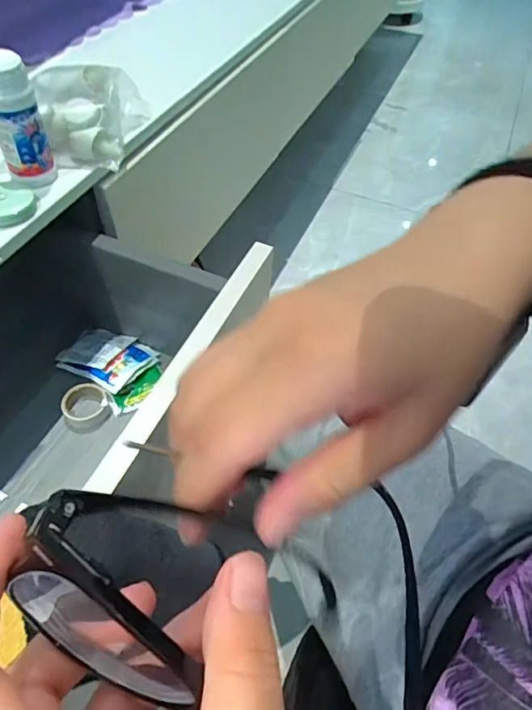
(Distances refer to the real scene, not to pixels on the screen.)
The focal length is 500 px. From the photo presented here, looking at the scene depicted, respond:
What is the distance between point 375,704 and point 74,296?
0.465m

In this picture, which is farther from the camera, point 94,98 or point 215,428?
point 94,98

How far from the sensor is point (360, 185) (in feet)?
4.252

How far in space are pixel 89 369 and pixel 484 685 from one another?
466 mm

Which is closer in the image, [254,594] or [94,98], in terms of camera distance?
[254,594]

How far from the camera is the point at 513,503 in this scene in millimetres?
402

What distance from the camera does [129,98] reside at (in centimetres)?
52.8

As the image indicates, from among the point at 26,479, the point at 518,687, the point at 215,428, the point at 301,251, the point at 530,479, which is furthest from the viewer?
the point at 301,251

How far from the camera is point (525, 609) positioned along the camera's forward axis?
0.236m

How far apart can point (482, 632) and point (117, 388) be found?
423 millimetres

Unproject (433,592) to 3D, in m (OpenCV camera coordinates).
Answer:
(0.117, 0.166, 0.350)

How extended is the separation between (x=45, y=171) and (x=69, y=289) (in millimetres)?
134

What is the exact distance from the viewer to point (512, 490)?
422mm

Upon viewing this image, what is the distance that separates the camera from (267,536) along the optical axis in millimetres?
151

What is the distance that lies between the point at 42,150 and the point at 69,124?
0.171ft

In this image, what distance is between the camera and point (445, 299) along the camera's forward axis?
0.494 ft

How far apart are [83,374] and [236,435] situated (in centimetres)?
46.7

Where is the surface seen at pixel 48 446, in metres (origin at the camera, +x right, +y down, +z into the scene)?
(-0.226, 0.095, 0.518)

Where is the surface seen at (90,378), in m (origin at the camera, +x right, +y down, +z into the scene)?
(-0.196, 0.026, 0.559)

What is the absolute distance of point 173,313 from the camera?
1.763 ft

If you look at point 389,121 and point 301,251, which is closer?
point 301,251

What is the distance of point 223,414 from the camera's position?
5.61 inches

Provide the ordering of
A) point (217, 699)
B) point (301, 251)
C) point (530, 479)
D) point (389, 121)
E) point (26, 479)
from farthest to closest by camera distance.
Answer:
point (389, 121), point (301, 251), point (26, 479), point (530, 479), point (217, 699)
